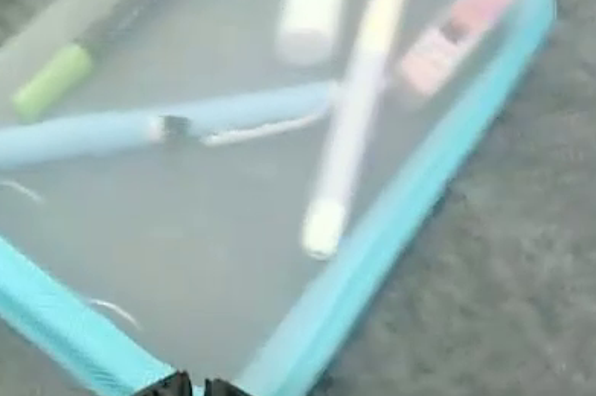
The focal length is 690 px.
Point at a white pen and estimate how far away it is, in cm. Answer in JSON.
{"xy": [326, 212], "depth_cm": 22.2}
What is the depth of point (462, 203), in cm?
23.7
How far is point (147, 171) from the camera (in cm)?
21.2
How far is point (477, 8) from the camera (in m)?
0.257
